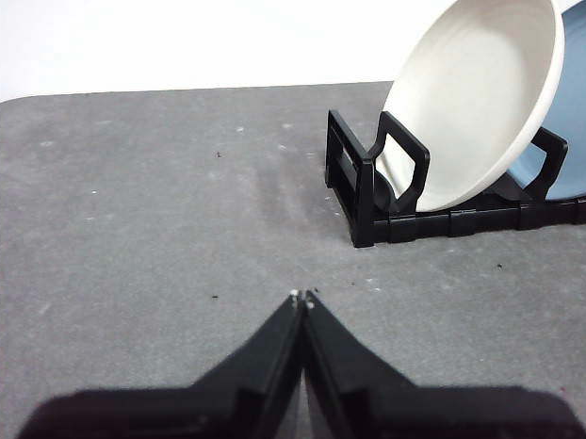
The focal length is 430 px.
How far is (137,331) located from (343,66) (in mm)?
616

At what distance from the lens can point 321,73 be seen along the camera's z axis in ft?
2.48

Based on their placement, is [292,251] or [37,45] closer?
[292,251]

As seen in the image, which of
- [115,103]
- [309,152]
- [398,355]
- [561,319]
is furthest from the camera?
[115,103]

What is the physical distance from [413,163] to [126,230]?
26.8cm

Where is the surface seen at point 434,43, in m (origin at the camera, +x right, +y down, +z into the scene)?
(0.137, -0.170, 0.413)

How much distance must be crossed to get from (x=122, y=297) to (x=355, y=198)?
0.613 feet

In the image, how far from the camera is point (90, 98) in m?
0.69

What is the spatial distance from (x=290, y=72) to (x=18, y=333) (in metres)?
0.60

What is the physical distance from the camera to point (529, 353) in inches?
10.18

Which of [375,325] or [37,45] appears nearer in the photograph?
[375,325]

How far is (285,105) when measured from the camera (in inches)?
25.84

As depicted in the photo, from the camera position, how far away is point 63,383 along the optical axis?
0.810ft

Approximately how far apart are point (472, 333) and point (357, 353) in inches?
8.47

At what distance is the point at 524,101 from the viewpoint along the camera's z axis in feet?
1.02

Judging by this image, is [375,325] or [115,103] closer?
[375,325]

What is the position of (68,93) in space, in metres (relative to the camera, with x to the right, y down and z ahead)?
(-0.367, -0.206, 0.711)

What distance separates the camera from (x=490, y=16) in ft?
1.19

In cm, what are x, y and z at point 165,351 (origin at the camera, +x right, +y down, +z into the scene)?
(-7.8, 8.1, 26.5)

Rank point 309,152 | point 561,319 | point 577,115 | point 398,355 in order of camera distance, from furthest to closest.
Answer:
point 309,152 → point 577,115 → point 561,319 → point 398,355

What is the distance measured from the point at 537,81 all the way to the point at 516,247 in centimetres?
13.1

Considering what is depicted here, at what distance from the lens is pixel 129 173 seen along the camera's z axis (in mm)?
466

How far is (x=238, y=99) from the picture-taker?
0.68 metres
